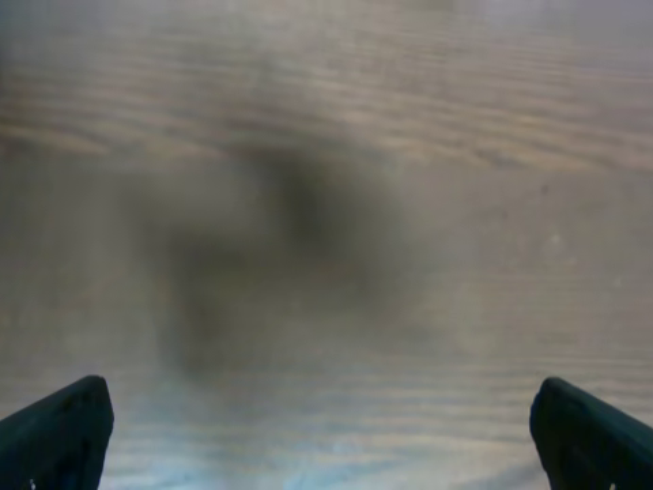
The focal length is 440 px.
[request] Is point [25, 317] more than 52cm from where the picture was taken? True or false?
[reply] false
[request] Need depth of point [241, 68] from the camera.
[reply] 31cm
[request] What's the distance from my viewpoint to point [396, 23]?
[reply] 34cm
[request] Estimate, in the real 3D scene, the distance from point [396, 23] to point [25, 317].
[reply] 32cm
